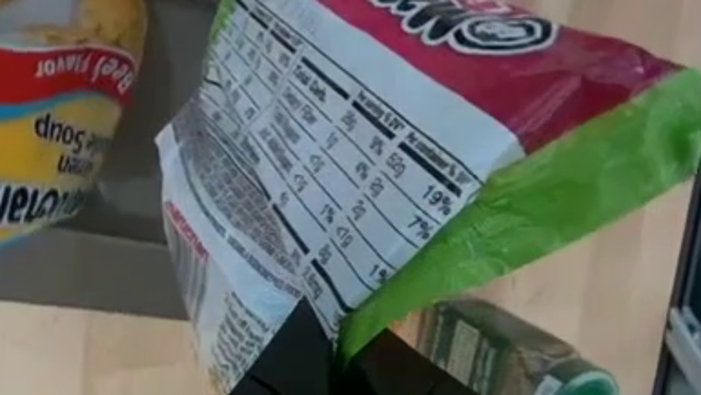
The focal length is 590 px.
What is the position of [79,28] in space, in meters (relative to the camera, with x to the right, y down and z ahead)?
(-0.075, -0.047, 0.156)

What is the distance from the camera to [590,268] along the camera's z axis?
1.463ft

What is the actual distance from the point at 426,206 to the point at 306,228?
0.02 metres

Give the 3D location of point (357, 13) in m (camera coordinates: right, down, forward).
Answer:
(0.001, -0.033, 0.109)

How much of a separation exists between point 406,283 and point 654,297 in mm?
461

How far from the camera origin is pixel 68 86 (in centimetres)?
16.4

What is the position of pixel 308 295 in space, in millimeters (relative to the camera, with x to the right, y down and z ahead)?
(-7, 17, 99)

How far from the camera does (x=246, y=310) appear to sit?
0.11 metres

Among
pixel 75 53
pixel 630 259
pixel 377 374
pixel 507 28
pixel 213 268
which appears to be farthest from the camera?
pixel 630 259

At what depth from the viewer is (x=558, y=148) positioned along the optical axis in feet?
0.28

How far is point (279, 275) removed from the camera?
104 mm

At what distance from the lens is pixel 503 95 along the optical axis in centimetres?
8.7

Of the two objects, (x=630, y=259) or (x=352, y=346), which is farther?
(x=630, y=259)

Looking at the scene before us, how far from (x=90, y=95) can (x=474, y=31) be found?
0.423 ft

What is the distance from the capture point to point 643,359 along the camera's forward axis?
0.50 meters

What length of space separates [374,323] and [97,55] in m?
0.13

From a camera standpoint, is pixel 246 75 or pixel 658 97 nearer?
pixel 658 97

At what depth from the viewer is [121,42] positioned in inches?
7.08

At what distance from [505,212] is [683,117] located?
2.6 cm

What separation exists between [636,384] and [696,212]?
144 millimetres

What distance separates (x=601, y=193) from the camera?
0.293 ft

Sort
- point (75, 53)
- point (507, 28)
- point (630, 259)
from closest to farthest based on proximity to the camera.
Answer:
point (507, 28) < point (75, 53) < point (630, 259)

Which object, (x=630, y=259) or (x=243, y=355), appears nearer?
(x=243, y=355)
